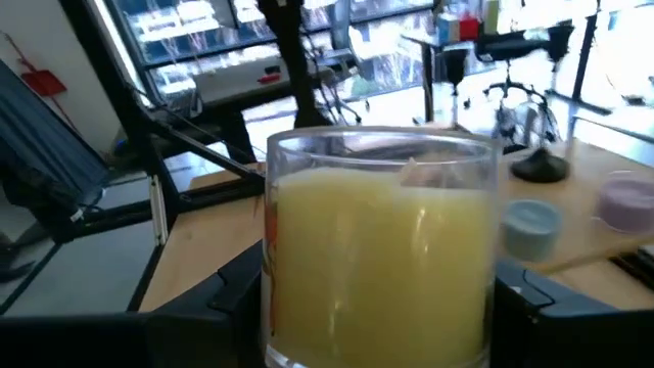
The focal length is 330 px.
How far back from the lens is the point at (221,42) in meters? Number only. 3.35
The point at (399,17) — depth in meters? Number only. 3.62
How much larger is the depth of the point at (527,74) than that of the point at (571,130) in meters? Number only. 0.82
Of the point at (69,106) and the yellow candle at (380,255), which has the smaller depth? yellow candle at (380,255)
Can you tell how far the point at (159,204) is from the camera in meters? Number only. 0.71
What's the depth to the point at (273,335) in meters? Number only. 0.07
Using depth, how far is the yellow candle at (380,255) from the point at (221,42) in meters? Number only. 3.78
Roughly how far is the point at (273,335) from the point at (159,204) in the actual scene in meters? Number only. 0.74
